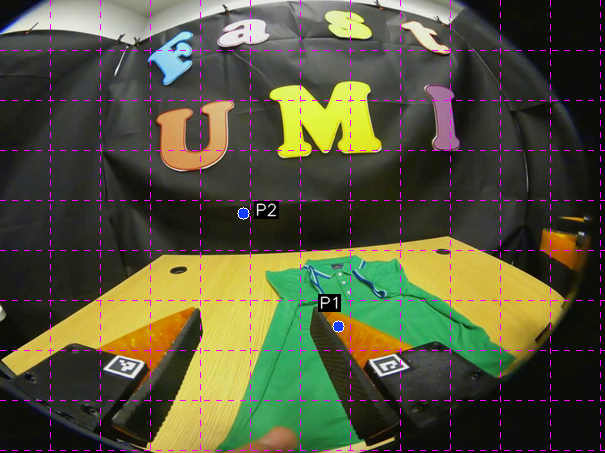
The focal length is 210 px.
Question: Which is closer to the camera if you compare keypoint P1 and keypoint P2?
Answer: Keypoint P1, by the look of it.

